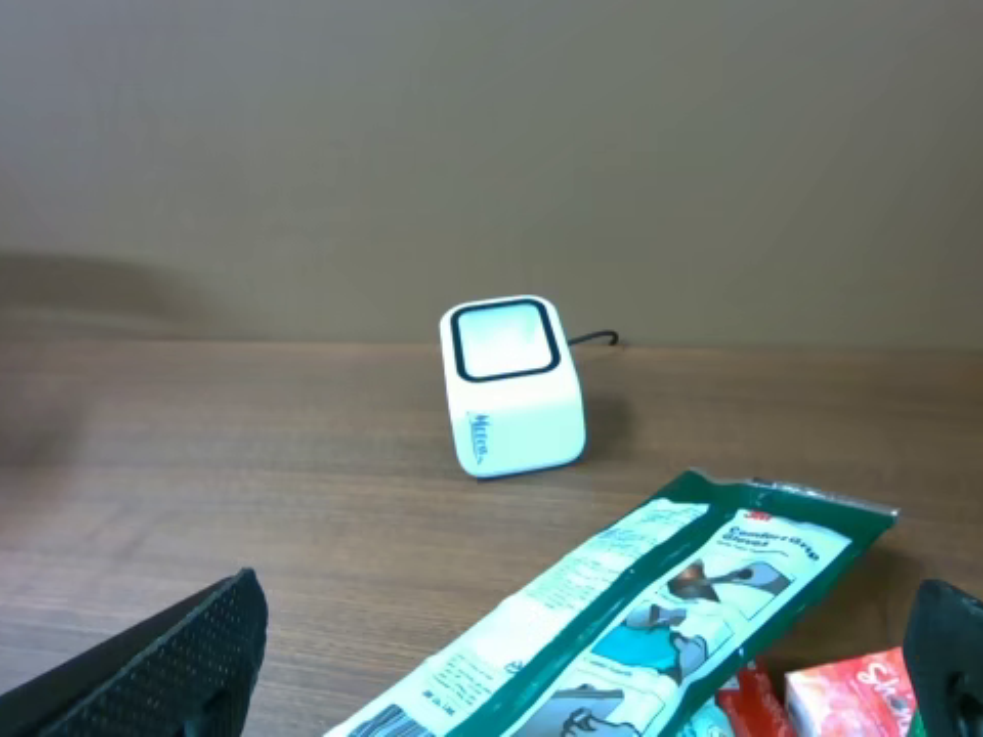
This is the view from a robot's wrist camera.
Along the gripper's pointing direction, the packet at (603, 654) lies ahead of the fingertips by 5.0in.
